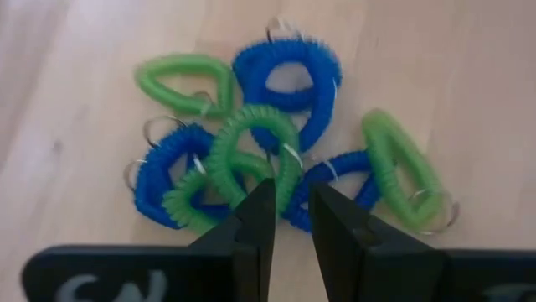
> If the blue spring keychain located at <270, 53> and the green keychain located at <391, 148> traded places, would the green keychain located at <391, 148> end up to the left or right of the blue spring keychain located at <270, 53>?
Left.
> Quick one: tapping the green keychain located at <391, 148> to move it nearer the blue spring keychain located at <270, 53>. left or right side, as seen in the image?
Right.
